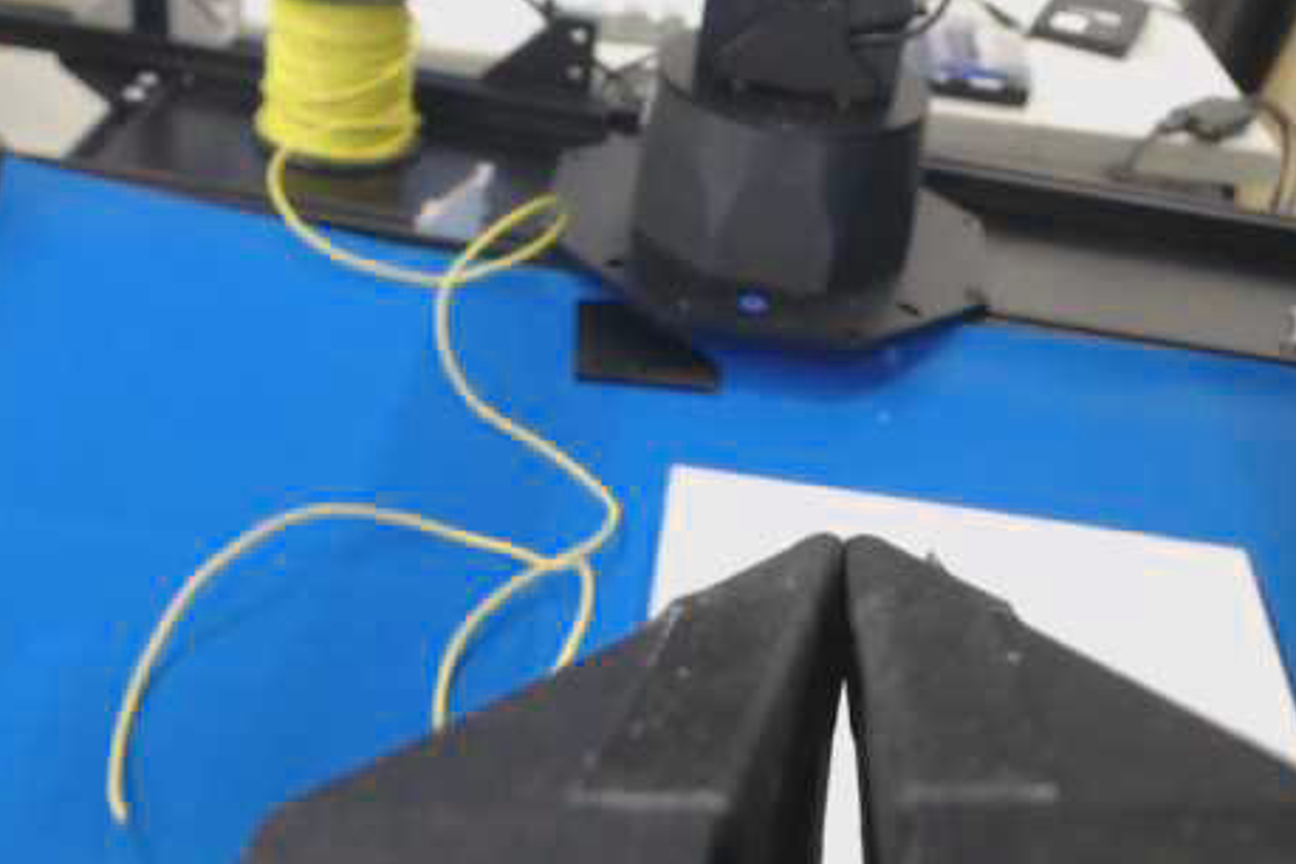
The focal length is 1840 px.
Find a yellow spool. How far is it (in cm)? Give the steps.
Pixel: (343, 52)
Opposite edges: (263, 53), (412, 58)
Apparent span = sqrt((412 - 263)^2 + (58 - 53)^2) = 149 px
Real span: about 6.5 cm
Depth = focal length * real span / apparent span = 1840 * 6.5 / 149 = 80.3 cm
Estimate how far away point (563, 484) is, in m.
0.648
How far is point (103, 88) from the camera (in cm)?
87.0
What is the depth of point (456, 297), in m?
0.746
